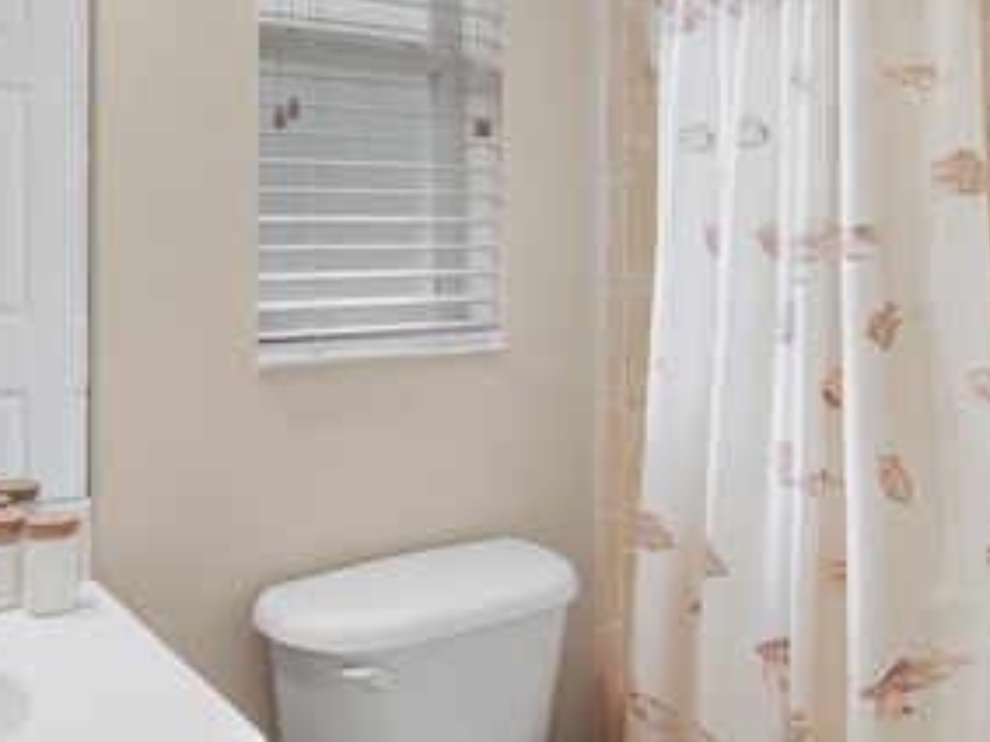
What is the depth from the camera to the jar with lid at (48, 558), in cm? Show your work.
Opposite edges: (52, 512), (52, 616)
True size across the line of sight ≈ 12.7 cm
Size in pixels = 616 − 512 = 104 px
Focal length ≈ 1070 px
Distance from the camera = focal length × true size / size in pixels = 1070 × 12.7 / 104 = 130.7 cm
